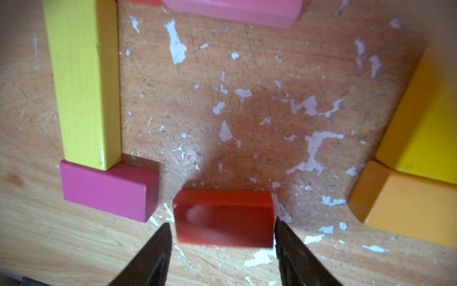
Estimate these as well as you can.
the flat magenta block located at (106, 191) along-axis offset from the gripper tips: 1.5 cm
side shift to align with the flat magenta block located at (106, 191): left 7.6 cm
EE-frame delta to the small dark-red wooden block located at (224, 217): left 0.0 cm, up 0.9 cm, forward 0.2 cm
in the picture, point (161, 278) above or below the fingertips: below
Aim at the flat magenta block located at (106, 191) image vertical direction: up
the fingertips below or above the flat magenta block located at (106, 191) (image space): below
